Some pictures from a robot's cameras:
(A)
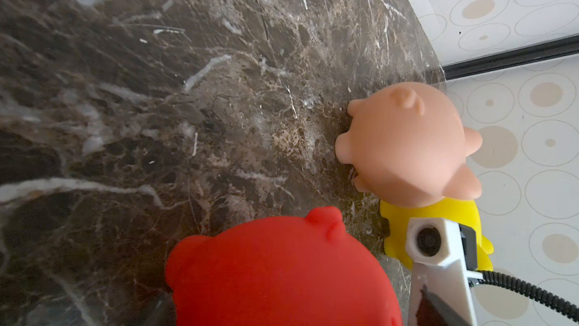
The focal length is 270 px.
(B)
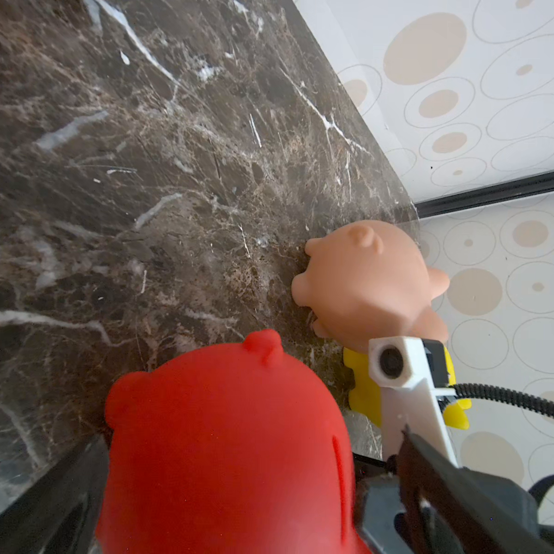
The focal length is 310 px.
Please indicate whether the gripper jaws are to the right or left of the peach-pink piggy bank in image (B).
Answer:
left
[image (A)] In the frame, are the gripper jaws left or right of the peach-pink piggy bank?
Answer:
left
